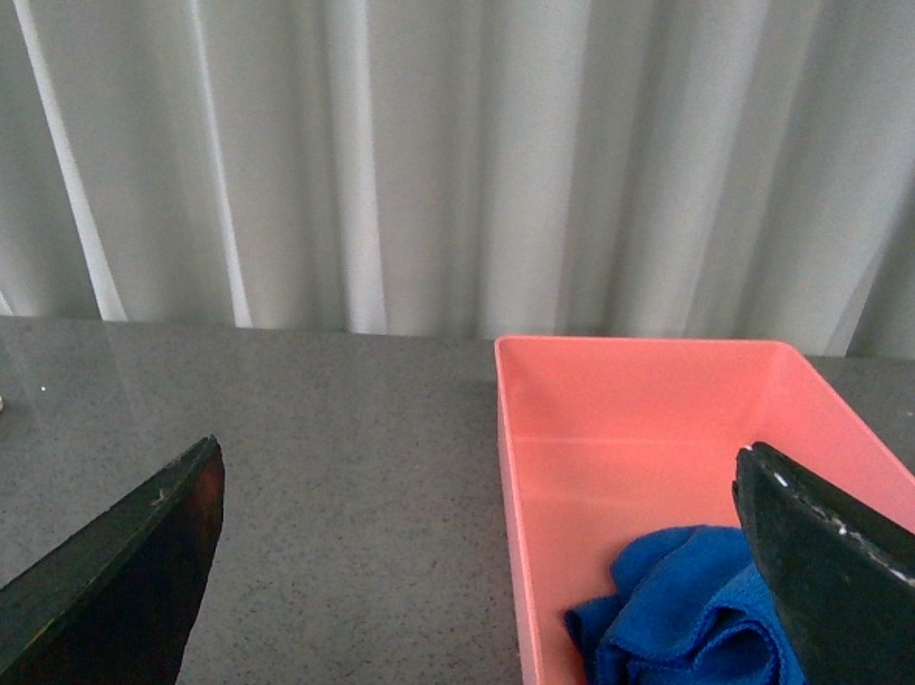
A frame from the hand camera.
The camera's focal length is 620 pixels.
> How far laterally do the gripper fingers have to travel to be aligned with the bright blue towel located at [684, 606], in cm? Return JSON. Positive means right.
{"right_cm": 13.8}
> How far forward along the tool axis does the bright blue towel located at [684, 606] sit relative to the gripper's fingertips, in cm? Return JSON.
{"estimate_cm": 13.9}
